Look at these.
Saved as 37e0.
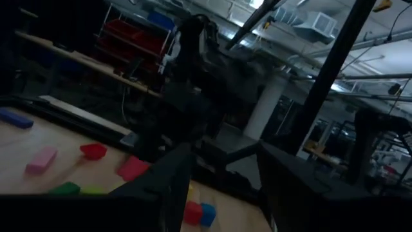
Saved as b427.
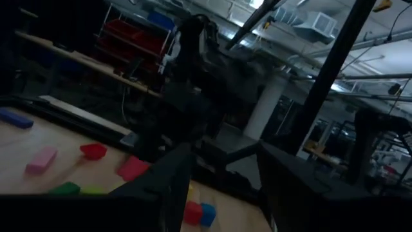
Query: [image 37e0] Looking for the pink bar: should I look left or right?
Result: Left
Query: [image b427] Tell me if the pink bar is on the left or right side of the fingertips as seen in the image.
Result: Left
